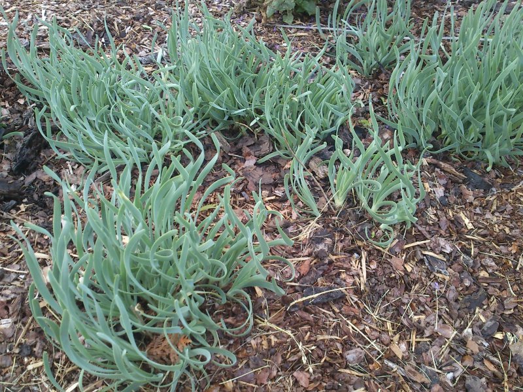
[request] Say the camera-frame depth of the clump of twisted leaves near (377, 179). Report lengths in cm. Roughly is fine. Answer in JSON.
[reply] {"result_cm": 107}
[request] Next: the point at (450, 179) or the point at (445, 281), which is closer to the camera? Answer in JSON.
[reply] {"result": "point at (445, 281)"}
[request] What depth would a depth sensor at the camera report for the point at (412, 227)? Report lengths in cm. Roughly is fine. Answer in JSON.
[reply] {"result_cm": 112}
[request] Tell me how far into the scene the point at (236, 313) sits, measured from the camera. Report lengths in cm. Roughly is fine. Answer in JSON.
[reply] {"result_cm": 96}
